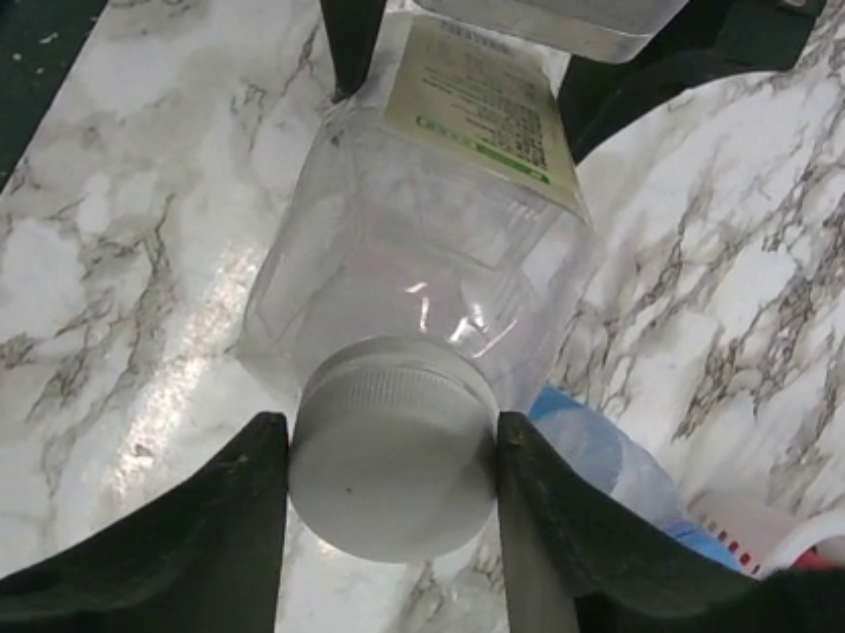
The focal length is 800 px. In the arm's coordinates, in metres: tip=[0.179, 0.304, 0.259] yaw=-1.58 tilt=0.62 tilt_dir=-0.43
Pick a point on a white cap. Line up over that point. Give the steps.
White cap: pixel (391, 453)
Where the gripper would land: (393, 432)
Error right in the image ~ -0.002 m
Error up in the image ~ 0.000 m
Image right, in the arm's axes = (cos(yaw), sin(yaw)) = (cos(-1.58), sin(-1.58)) = (-0.009, -1.000)
Image up, in the arm's axes = (-sin(yaw), cos(yaw)) = (1.000, -0.009)
Move = error right * image right + error up * image up = -0.002 * (-0.009, -1.000) + 0.000 * (1.000, -0.009) = (0.000, 0.002) m
New position = tip + move = (0.179, 0.304) + (0.000, 0.002) = (0.179, 0.306) m
Distance to move = sqrt(0.000**2 + 0.002**2) = 0.002 m
Lined up before the move (within 0.02 m)? 0.002 < 0.02, so yes
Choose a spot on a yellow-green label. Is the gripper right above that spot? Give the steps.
Yellow-green label: pixel (472, 94)
Where the gripper would land: (393, 432)
Error right in the image ~ 0.046 m
Error up in the image ~ 0.058 m
Image right, in the arm's axes = (cos(yaw), sin(yaw)) = (cos(-1.58), sin(-1.58)) = (-0.009, -1.000)
Image up, in the arm's axes = (-sin(yaw), cos(yaw)) = (1.000, -0.009)
Move = error right * image right + error up * image up = 0.046 * (-0.009, -1.000) + 0.058 * (1.000, -0.009) = (0.058, -0.047) m
New position = tip + move = (0.179, 0.304) + (0.058, -0.047) = (0.237, 0.257) m
Distance to move = sqrt(0.058**2 + (-0.047)**2) = 0.075 m
Lined up (within 0.02 m)? 0.075 >= 0.02, so no
